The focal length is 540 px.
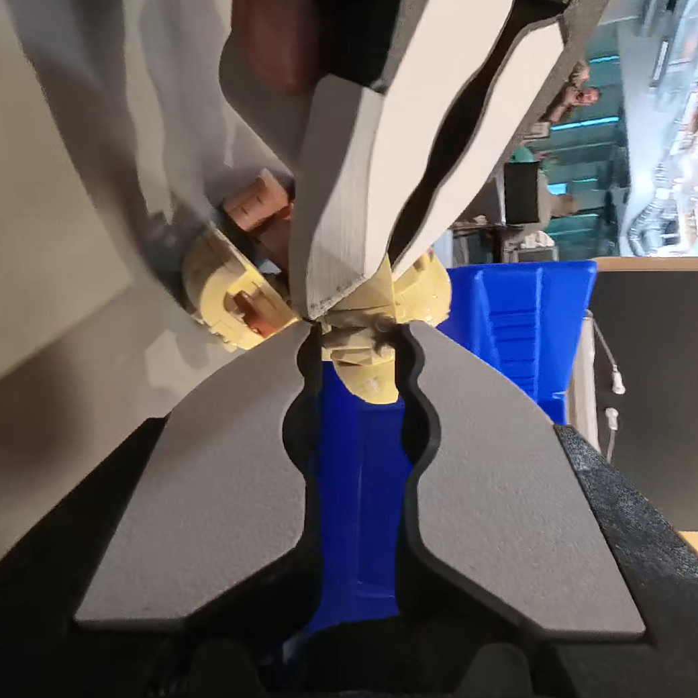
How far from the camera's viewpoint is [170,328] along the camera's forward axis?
0.518 feet

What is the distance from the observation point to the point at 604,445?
574mm

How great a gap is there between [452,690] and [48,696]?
0.325 feet

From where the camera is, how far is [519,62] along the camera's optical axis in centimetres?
13.2

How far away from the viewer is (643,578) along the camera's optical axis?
0.221ft

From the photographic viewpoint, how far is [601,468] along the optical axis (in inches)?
3.33

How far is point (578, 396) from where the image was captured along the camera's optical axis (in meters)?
0.58

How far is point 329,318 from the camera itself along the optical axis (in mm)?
142

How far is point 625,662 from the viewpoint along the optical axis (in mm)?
59

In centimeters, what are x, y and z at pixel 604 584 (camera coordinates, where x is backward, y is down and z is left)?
(-6.7, 3.0, -3.3)

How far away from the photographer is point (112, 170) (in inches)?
5.49

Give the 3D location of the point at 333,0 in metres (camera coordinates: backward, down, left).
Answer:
(-0.106, -0.067, 0.003)

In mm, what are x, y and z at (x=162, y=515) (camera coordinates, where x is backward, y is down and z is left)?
(-76, 23, 26)
